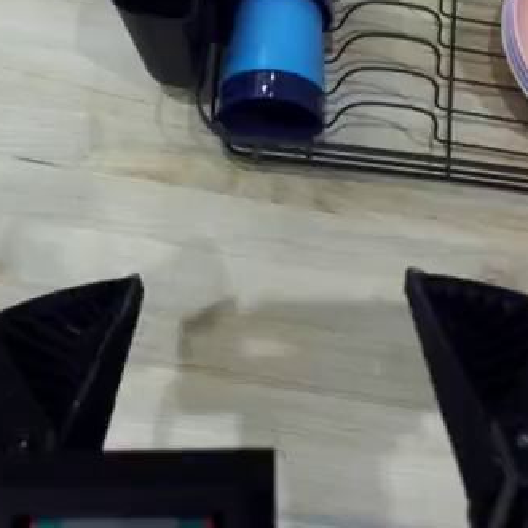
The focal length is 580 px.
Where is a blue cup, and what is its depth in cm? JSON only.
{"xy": [275, 70], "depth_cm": 37.2}
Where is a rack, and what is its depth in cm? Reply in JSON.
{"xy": [434, 118], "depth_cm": 47.6}
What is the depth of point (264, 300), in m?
0.441
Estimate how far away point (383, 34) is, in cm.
48.9
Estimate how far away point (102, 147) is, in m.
0.453
